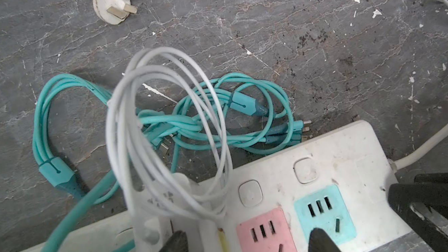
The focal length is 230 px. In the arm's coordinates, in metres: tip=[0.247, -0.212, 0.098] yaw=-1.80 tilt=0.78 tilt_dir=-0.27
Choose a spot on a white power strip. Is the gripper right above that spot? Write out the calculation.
White power strip: pixel (345, 153)
Going straight down, the gripper lands at: (244, 229)
Error right in the image ~ 0.073 m
Error up in the image ~ 0.046 m
Image right, in the arm's axes = (cos(yaw), sin(yaw)) = (cos(-1.80), sin(-1.80)) = (-0.227, -0.974)
Image up, in the arm's axes = (-sin(yaw), cos(yaw)) = (0.974, -0.227)
Move = error right * image right + error up * image up = 0.073 * (-0.227, -0.974) + 0.046 * (0.974, -0.227) = (0.028, -0.082) m
Target = tip + move = (0.247, -0.212) + (0.028, -0.082) = (0.275, -0.294) m
Length of the move = sqrt(0.028**2 + (-0.082)**2) = 0.087 m
Lined up (within 0.02 m)? 0.087 >= 0.02, so no
